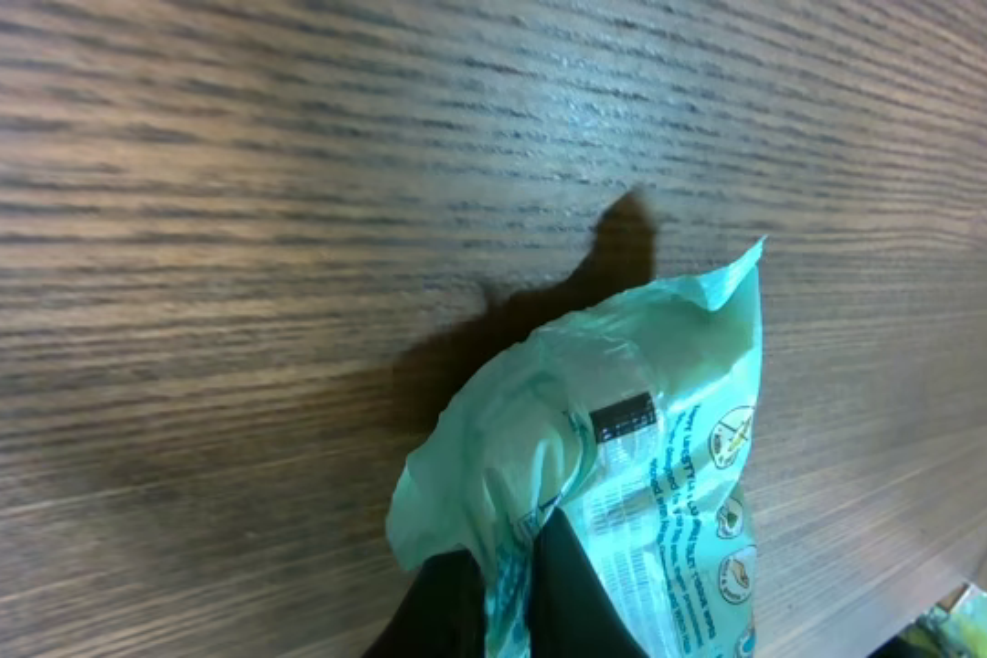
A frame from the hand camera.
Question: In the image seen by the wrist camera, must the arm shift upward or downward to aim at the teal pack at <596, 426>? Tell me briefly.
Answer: I'd say up.

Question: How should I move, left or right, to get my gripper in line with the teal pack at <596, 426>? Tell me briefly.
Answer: Pretty sure it's right.

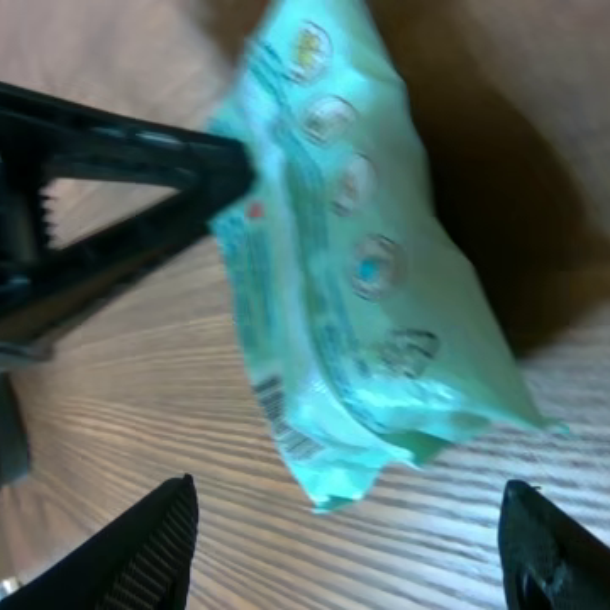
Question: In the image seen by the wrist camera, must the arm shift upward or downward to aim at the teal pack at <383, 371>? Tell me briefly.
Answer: I'd say up.

